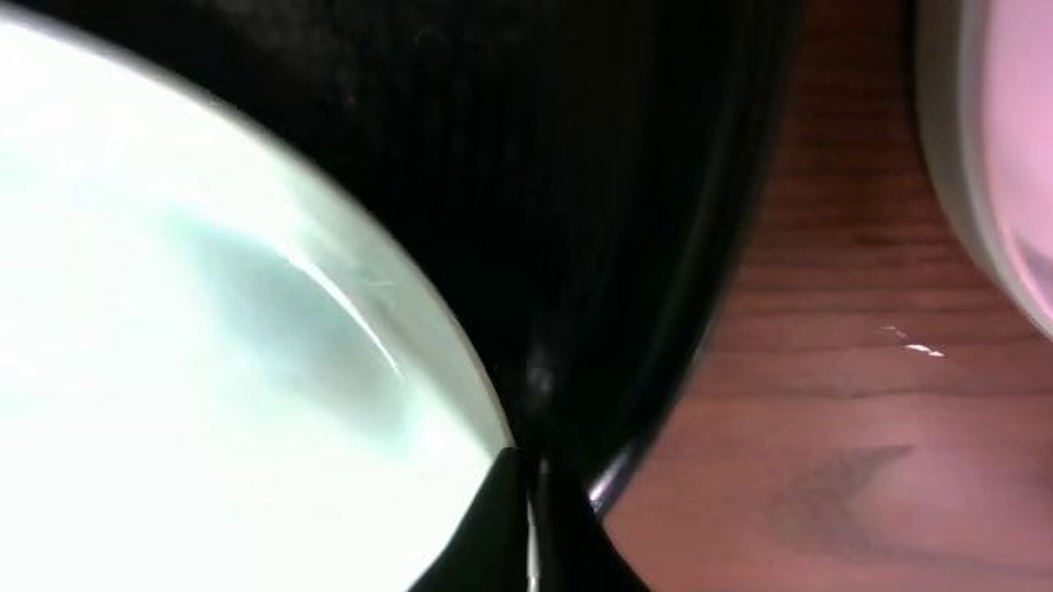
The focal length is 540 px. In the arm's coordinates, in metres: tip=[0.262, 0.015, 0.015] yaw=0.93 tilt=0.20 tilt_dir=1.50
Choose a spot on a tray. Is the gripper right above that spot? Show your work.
Tray: at (626, 196)
Where the gripper would land: (507, 437)
Error right in the image ≈ 0.024 m
Error up in the image ≈ 0.048 m
Image right, in the arm's axes = (cos(yaw), sin(yaw)) = (cos(0.93), sin(0.93)) = (0.598, 0.802)
Image up, in the arm's axes = (-sin(yaw), cos(yaw)) = (-0.802, 0.598)
Move = error right × image right + error up × image up = 0.024 × (0.598, 0.802) + 0.048 × (-0.802, 0.598) = (-0.024, 0.048) m
Target = tip + move = (0.262, 0.015) + (-0.024, 0.048) = (0.238, 0.063) m
Length of the move = √((-0.024)² + 0.048²) = 0.054 m
Lined up (within 0.02 m)? 0.054 ≥ 0.02, so no
